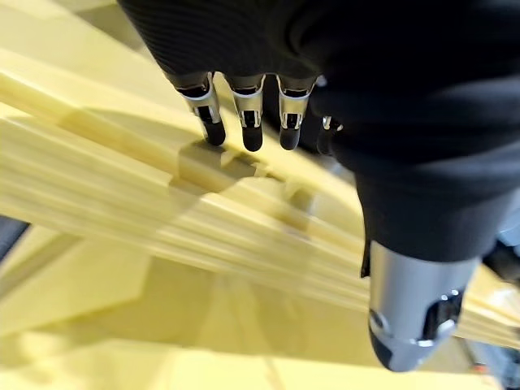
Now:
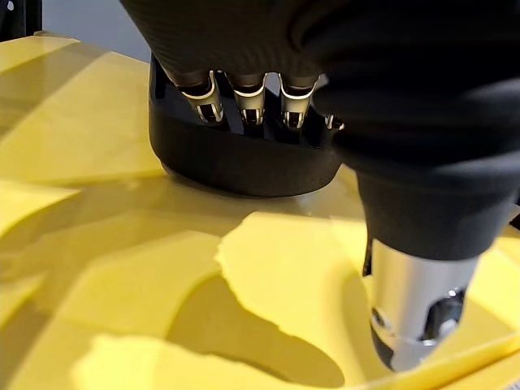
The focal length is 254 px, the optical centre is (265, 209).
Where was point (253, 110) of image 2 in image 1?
on the gripper
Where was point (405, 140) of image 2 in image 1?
on the gripper
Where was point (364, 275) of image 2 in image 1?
on the gripper
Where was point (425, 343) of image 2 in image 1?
on the gripper
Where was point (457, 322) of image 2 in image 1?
on the gripper
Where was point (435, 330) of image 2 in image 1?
on the gripper
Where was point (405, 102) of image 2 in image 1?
on the gripper
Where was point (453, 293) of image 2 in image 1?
on the gripper
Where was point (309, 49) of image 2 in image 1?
on the gripper
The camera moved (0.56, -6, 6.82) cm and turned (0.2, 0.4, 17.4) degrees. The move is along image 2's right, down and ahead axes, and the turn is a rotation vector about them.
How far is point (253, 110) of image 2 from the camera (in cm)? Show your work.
In image 1: it moves with the camera, so can't triangulate
Depth ~ 15.9 cm
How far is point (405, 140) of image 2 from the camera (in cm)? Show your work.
In image 1: it moves with the camera, so can't triangulate
Depth ~ 5.3 cm
